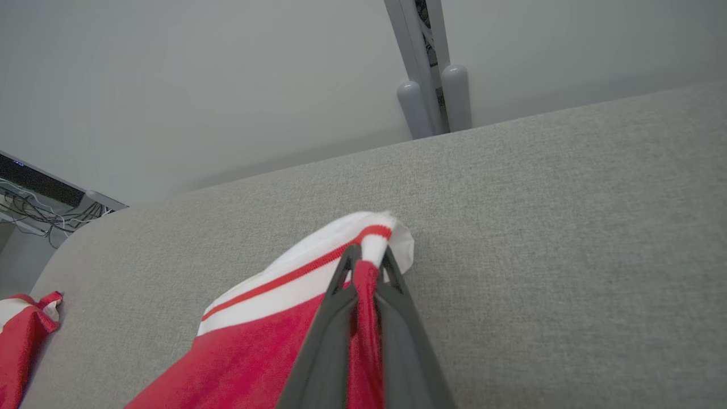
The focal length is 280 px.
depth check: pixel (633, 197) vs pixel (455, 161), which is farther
Pixel (455, 161)

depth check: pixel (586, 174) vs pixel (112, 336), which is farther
Pixel (112, 336)

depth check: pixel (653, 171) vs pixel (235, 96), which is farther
Pixel (235, 96)

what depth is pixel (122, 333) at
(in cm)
25cm

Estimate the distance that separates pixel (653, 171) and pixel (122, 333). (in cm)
41cm

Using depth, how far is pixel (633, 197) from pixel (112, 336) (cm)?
40cm

